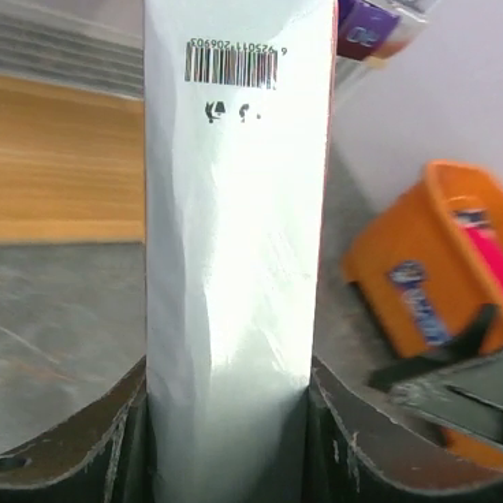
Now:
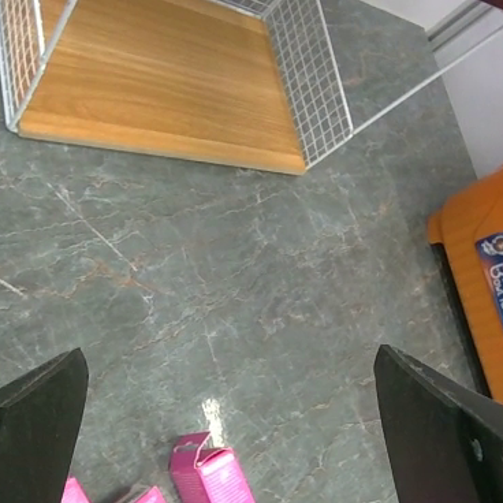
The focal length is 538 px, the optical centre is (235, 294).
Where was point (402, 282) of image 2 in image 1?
[328, 324]
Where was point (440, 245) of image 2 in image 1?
[357, 282]
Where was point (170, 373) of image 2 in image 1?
hidden
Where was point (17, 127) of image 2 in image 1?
out of view
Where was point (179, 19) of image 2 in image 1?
[63, 112]
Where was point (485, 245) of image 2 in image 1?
[396, 274]
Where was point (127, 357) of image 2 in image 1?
hidden
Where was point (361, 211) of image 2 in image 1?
hidden
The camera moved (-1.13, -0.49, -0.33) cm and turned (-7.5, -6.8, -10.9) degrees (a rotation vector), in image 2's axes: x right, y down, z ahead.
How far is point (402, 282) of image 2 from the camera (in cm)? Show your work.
In image 1: (328, 324)
Lens distortion: small
Corrected for the turn = (328, 324) rotated by (7.5, 6.8, 10.9) degrees = (394, 277)
Parallax in x = 394 - 402 = -8 px, too small to triangulate
Estimated depth ≈ 62.3 cm
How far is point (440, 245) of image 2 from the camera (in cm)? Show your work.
In image 1: (357, 282)
Lens distortion: small
Corrected for the turn = (357, 282) rotated by (7.5, 6.8, 10.9) degrees = (434, 240)
Parallax in x = 434 - 440 = -6 px, too small to triangulate
Estimated depth ≈ 69.5 cm
